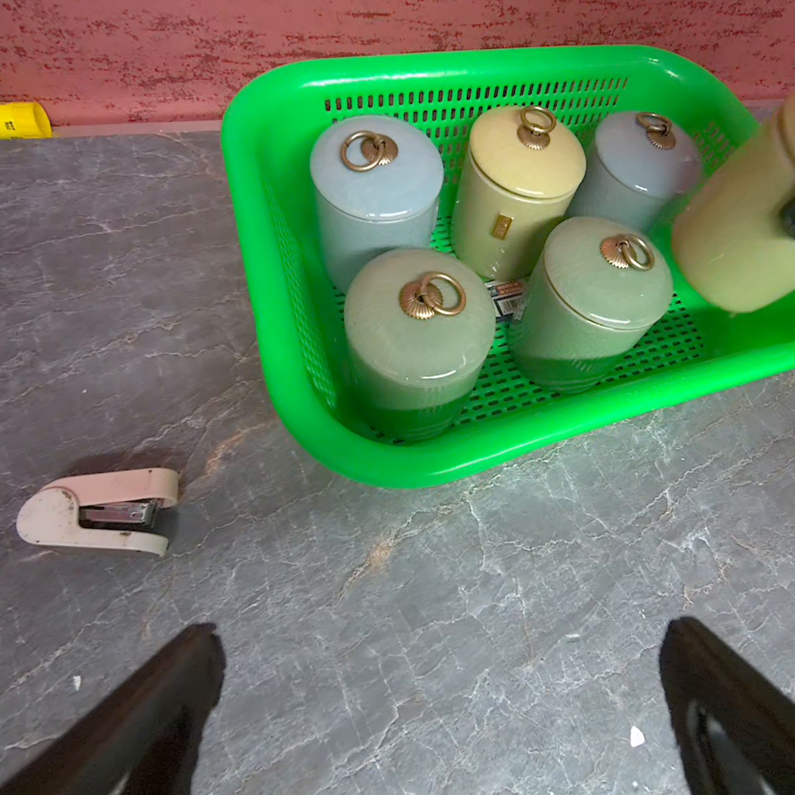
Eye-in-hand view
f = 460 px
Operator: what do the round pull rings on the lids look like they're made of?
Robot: They look like brass or a similar bronze-toned metal.
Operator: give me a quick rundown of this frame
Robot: A gray stone-look surface with a green plastic basket of glazed lidded jars, a small stapler to the left, a bit of something yellow by the red wall, and dark gripper fingers at the bottom.
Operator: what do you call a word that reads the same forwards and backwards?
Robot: a palindrome
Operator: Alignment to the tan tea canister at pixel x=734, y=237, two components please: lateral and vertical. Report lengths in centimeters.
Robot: Right by 16.0 centimetres, then up by 4.1 centimetres.
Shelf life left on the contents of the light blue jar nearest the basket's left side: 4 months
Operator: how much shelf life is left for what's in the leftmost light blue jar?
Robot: 4 months
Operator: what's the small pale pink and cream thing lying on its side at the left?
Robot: a stapler
